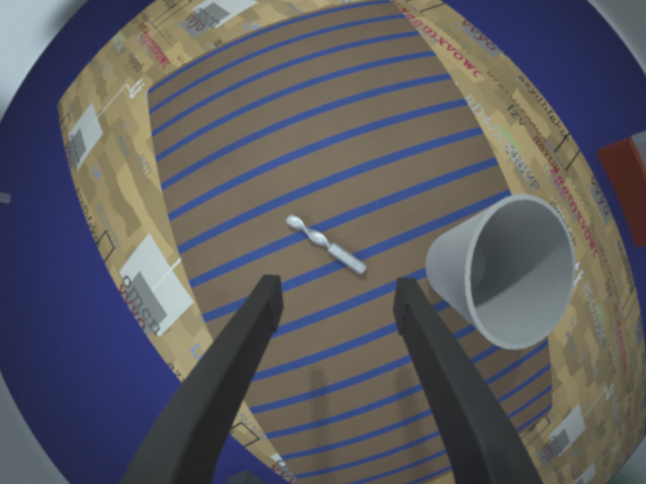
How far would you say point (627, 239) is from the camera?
37.50 inches

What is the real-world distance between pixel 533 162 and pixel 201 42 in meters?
0.407

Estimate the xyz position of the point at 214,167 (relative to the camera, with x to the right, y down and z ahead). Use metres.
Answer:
(-0.100, -0.069, 0.225)

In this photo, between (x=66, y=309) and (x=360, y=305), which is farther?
(x=66, y=309)

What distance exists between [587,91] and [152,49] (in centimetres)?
243.8

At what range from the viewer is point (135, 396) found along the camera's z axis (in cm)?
110.1

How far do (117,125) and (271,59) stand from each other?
8.12 inches

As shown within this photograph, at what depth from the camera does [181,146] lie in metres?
0.229

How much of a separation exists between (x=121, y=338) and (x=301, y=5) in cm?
163.3

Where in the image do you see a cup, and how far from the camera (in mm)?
[507, 270], 173 mm

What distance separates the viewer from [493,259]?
0.191 meters

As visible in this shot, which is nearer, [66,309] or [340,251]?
[340,251]

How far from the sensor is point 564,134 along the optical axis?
20.8cm

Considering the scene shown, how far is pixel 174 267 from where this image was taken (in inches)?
8.94

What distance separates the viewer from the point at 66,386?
1146 mm

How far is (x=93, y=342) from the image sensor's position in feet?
3.709

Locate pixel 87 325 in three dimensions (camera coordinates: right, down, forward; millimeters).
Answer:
(-1486, 491, 1137)
